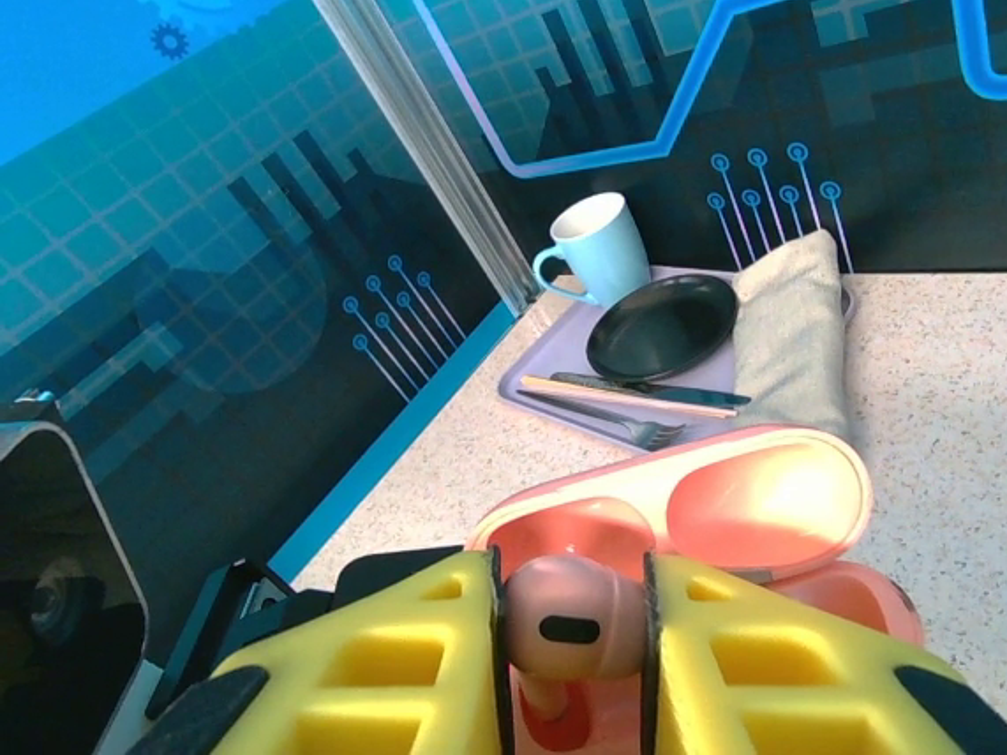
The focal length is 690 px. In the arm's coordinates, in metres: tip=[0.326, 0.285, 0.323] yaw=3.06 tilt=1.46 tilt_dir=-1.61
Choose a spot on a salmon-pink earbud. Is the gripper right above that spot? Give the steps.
Salmon-pink earbud: at (561, 623)
Spot straight below the gripper: (577, 595)
Offset right in the image ≈ 0.002 m
Offset up in the image ≈ -0.011 m
Image right, in the arm's axes = (cos(yaw), sin(yaw)) = (cos(3.06), sin(3.06)) = (-0.997, 0.082)
Image up, in the arm's axes = (-sin(yaw), cos(yaw)) = (-0.082, -0.997)
Move = offset right × image right + offset up × image up = 0.002 × (-0.997, 0.082) + (-0.011) × (-0.082, -0.997) = (-0.001, 0.011) m
New position = tip + move = (0.326, 0.285) + (-0.001, 0.011) = (0.325, 0.296) m
Length of the move = √((-0.001)² + 0.011²) = 0.011 m
Lined up (within 0.02 m)? 0.011 < 0.02, so yes
